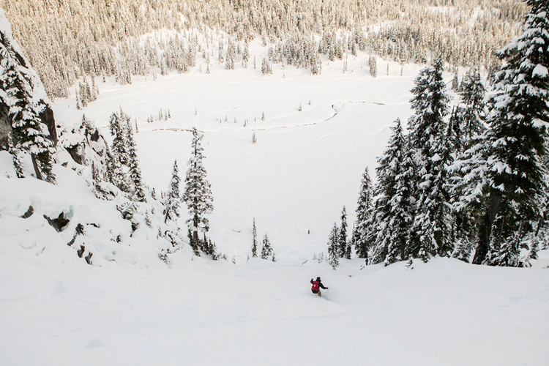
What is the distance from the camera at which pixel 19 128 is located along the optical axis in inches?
719

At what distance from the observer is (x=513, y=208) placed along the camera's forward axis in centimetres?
1351

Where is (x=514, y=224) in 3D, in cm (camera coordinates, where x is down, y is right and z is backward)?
(212, 1231, -1396)

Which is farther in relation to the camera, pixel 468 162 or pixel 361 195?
pixel 361 195

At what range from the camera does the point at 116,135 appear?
33844 millimetres

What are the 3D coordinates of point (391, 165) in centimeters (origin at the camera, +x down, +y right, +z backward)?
(-131, 852, -1991)

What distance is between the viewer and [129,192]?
29.5 meters

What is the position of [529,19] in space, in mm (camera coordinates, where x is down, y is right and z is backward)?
(-7025, 10954, -11711)

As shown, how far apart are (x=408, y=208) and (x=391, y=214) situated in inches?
64.3

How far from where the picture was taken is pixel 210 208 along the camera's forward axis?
89.6 ft

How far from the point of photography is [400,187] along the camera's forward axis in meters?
19.4

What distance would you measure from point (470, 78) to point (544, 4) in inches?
271

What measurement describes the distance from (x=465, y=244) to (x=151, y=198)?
34.3 metres

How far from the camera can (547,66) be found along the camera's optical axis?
11.7 m

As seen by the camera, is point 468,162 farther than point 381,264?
No

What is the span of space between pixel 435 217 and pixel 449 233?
3.13 meters

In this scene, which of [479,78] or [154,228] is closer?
[479,78]

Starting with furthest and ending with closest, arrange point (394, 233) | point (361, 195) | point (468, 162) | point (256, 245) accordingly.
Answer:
point (256, 245) > point (361, 195) > point (394, 233) > point (468, 162)

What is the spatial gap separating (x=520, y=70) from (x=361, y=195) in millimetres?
23401

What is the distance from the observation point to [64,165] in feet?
83.0

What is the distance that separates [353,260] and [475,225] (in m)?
20.2

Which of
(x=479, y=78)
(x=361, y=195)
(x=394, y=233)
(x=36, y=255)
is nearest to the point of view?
(x=36, y=255)

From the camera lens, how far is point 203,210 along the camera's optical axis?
26844mm
